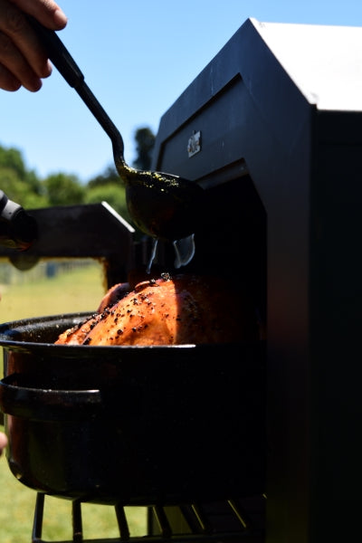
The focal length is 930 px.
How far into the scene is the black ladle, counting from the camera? about 905 millimetres
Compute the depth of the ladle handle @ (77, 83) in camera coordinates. about 860 millimetres
